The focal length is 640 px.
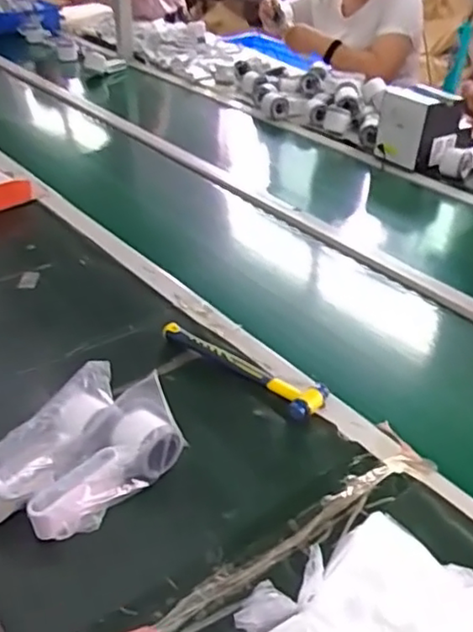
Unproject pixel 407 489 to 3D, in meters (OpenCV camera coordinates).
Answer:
(0.176, 0.178, 0.641)

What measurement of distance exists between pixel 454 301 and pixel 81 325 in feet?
1.848

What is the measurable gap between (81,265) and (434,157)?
0.818 meters

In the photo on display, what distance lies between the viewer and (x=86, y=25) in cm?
250.2

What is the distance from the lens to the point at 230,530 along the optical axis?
61.3cm

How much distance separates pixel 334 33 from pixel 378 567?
6.010 feet

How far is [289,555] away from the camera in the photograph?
0.581 meters

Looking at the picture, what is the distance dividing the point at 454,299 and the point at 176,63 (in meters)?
1.426

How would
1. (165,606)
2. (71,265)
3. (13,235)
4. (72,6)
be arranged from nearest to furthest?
(165,606) → (71,265) → (13,235) → (72,6)

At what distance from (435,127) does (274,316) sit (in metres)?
0.757

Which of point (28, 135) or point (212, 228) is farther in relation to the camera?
point (28, 135)

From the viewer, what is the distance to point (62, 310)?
0.952 meters

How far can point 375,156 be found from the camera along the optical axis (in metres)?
1.490

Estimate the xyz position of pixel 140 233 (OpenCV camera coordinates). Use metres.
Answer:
(-0.273, -0.231, 1.866)

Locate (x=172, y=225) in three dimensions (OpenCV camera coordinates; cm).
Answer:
(-17.8, -25.0, 182.3)

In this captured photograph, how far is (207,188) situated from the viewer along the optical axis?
5.565 feet

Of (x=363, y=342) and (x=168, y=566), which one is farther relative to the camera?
(x=363, y=342)

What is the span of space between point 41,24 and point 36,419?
2.184m

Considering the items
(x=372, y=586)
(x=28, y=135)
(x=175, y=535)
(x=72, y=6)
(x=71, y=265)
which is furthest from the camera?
(x=72, y=6)

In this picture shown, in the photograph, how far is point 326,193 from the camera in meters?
1.645

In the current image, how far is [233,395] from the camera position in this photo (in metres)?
0.777

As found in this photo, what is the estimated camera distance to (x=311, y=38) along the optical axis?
1903mm

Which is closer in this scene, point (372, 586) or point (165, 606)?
point (372, 586)
